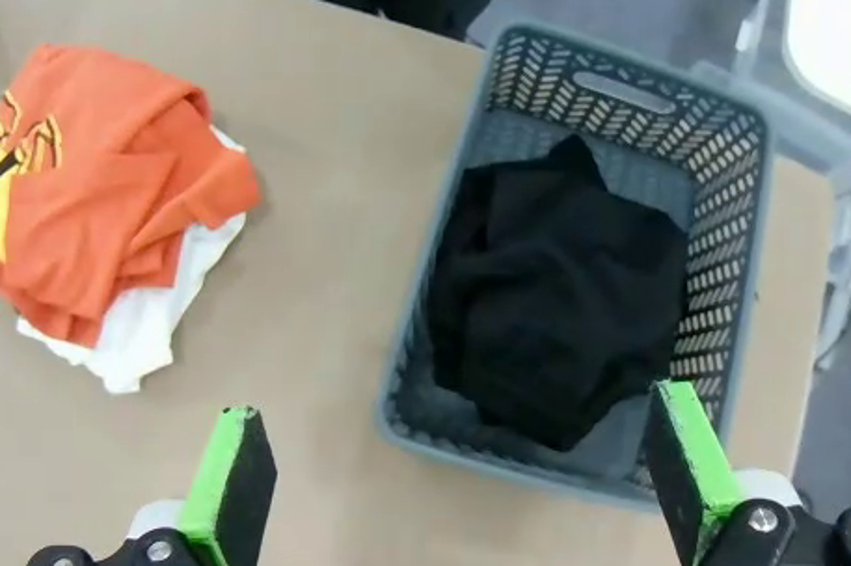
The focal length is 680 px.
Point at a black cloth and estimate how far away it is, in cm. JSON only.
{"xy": [557, 278], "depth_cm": 40.4}
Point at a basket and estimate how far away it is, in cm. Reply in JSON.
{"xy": [682, 148], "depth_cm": 55.7}
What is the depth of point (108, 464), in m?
0.46
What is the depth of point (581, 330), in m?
0.40
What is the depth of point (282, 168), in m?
0.54
